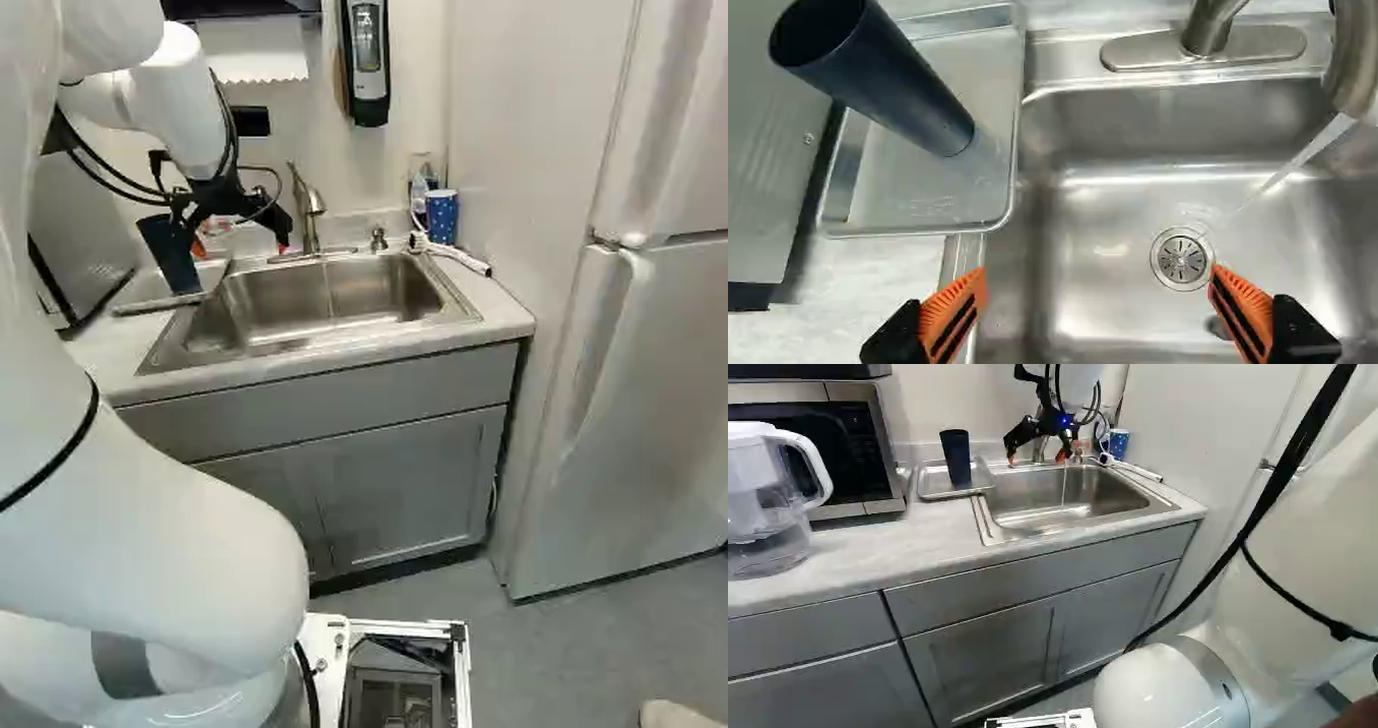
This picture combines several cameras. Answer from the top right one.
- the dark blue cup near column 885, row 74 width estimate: 7.8 centimeters.
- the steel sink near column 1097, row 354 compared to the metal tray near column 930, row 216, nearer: The metal tray.
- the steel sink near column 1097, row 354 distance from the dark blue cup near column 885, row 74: 44.7 centimeters.
